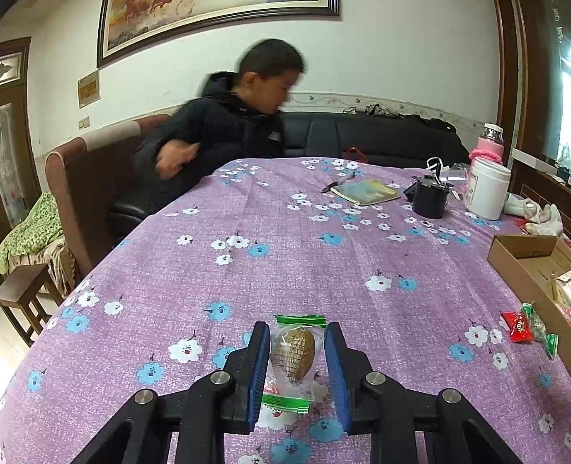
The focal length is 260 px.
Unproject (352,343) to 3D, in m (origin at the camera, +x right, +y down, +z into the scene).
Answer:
(0.051, 0.084, 0.174)

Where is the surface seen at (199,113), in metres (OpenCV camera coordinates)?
(-0.232, -0.324, 0.608)

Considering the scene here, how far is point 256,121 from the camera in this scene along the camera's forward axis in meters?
0.704

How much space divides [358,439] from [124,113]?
2309 mm

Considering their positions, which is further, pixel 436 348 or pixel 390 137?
pixel 390 137

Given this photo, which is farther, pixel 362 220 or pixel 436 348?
pixel 362 220

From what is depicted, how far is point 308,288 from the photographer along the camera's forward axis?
229 millimetres

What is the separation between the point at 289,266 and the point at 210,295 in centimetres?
8.5

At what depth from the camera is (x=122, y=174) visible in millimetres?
1150

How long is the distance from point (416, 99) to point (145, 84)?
193.0 cm

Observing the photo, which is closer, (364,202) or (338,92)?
(364,202)

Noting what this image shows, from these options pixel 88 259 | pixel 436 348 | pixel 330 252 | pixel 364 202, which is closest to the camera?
pixel 436 348

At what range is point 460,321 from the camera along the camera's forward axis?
182mm

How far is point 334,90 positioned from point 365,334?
1631mm

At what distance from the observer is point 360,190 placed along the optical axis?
446mm

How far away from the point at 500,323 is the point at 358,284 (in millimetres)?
157

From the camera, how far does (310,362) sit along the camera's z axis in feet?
0.347

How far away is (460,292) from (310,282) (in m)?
0.160

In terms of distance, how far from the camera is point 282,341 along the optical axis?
10.9 cm

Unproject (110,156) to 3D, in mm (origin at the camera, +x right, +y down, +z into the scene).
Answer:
(-891, -417, 1044)

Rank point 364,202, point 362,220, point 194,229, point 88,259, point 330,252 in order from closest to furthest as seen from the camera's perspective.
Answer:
1. point 330,252
2. point 194,229
3. point 362,220
4. point 364,202
5. point 88,259

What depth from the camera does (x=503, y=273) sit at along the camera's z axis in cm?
22.1

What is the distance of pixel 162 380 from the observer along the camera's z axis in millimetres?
141
